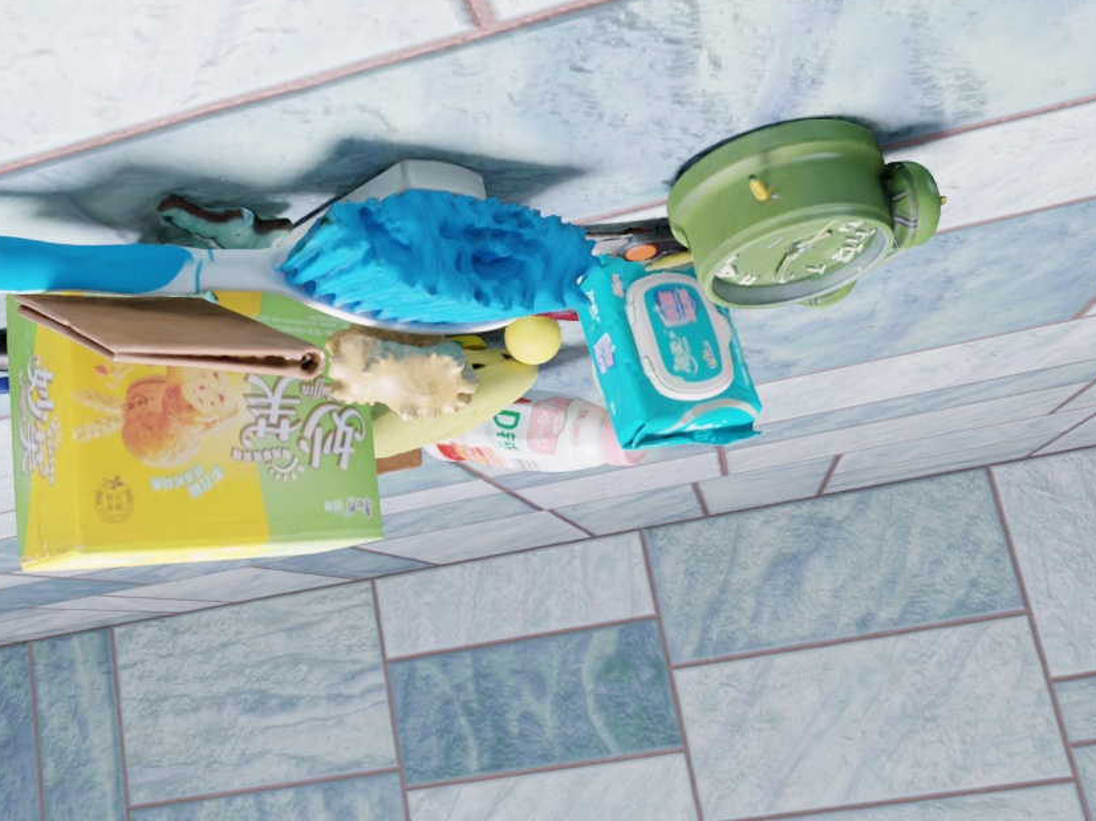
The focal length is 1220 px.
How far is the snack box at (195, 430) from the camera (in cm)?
70.5
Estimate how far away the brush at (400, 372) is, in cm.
72.1
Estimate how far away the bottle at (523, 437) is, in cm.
98.9
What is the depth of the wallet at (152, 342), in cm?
57.5
